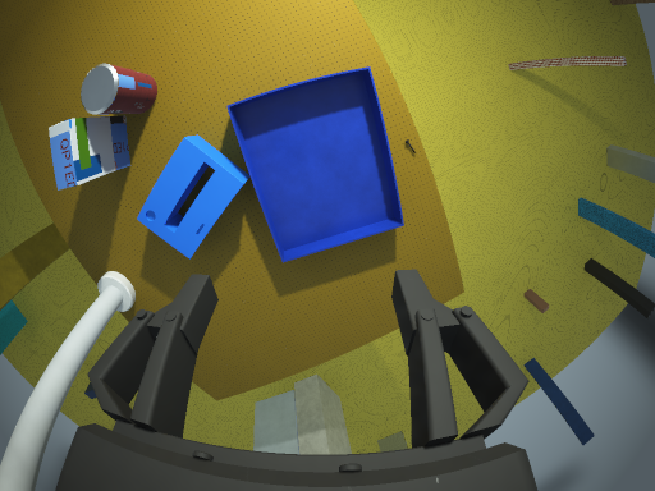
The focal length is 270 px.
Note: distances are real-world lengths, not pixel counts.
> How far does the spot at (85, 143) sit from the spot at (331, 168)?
36.6cm.
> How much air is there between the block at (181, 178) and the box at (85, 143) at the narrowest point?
7.5cm.
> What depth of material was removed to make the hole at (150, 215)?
0.5cm.
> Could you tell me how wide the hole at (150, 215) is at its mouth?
1.8cm.
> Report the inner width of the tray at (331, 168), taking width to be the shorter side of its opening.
20.0cm.
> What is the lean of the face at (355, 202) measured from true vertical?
90°.
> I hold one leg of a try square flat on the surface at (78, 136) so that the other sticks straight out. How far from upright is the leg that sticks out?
90°.
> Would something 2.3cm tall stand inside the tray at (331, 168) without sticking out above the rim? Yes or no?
Yes.
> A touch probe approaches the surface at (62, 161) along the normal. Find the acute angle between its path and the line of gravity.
0°.
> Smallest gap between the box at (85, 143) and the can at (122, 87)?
1.2cm.
